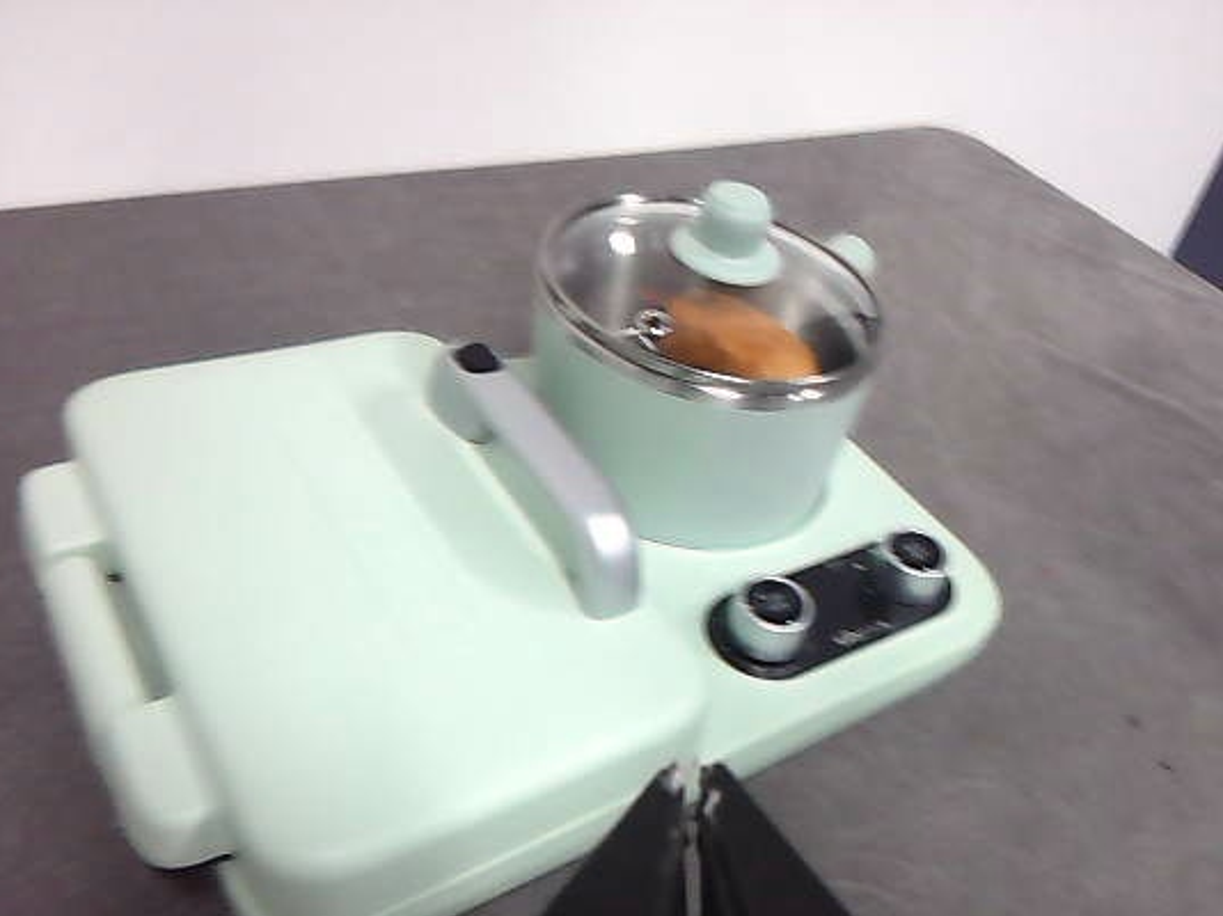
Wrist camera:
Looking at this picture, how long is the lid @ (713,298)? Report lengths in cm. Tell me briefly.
close to 15.6cm
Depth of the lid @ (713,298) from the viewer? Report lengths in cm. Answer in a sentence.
That's 46.8cm.
